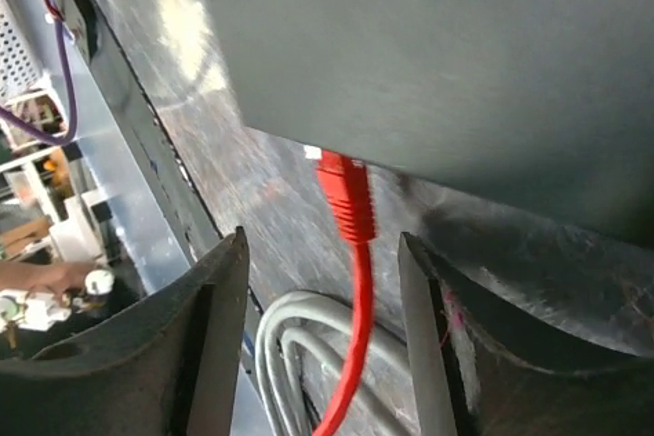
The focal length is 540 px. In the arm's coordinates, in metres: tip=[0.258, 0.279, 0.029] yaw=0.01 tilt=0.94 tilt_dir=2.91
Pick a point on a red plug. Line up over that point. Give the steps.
Red plug: pixel (344, 196)
Spot straight below the gripper: (344, 236)
Offset right in the picture ≈ 0.000 m
Offset up in the picture ≈ 0.015 m
Picture right, in the arm's axes = (cos(yaw), sin(yaw)) = (cos(0.01), sin(0.01)) = (1.000, 0.010)
Picture up, in the arm's axes = (-sin(yaw), cos(yaw)) = (-0.010, 1.000)
Move = offset right · picture right + offset up · picture up = 0.000 · (1.000, 0.010) + 0.015 · (-0.010, 1.000) = (0.000, 0.015) m
Goal = tip + move = (0.258, 0.279) + (0.000, 0.015) = (0.258, 0.294) m
Length of the move = √(0.000² + 0.015²) = 0.015 m
Lined up already (within 0.02 m)? 0.015 < 0.02, so yes
